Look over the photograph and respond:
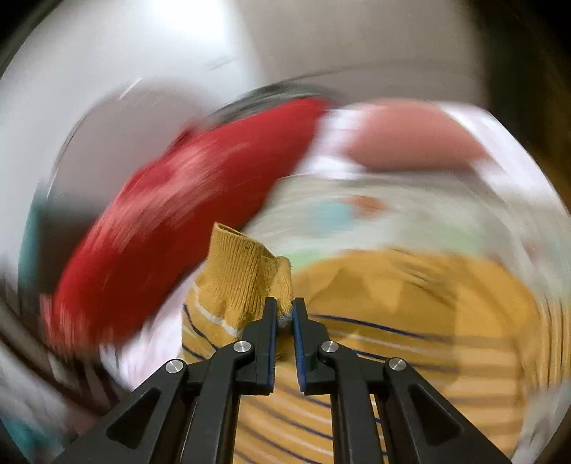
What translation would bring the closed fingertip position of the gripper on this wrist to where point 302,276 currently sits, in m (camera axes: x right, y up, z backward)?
(0.033, -0.015, -0.226)

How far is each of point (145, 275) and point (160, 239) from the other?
89 millimetres

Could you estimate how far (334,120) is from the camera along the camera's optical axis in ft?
3.233

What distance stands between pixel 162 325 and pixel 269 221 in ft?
1.126

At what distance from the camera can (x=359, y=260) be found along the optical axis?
1.144 feet

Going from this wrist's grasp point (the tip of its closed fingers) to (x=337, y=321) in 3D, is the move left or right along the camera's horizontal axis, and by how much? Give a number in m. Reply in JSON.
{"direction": "right", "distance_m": 0.078}

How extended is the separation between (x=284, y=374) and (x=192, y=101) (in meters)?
1.664

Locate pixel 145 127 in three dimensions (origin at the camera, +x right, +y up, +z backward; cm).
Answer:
(-82.3, 70.5, -99.1)

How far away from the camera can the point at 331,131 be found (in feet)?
2.880

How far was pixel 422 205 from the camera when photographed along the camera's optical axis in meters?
0.386

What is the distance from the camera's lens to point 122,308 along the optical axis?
0.376 metres

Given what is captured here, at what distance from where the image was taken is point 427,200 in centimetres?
38.7

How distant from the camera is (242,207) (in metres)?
0.511

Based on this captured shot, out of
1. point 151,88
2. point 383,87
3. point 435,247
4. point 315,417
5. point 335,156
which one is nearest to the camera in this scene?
point 315,417

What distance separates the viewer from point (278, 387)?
248mm

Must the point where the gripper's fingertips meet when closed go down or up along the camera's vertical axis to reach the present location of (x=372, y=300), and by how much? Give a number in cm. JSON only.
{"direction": "down", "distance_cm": 4.6}

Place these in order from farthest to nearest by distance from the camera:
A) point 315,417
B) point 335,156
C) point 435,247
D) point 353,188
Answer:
point 335,156 → point 353,188 → point 435,247 → point 315,417

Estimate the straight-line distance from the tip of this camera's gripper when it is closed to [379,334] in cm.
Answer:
20.1

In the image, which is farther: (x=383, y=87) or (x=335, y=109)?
(x=383, y=87)

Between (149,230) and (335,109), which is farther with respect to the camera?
(335,109)

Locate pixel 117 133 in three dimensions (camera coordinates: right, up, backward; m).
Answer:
(-0.926, 0.628, -0.855)

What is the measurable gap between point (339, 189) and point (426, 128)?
0.894 ft

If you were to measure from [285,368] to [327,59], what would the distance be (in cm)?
213.5

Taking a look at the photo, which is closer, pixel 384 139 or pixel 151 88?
pixel 384 139

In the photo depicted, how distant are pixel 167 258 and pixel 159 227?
7.7 centimetres

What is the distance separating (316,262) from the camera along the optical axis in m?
0.364

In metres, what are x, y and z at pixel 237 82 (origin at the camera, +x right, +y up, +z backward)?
(-0.398, 1.473, -1.565)
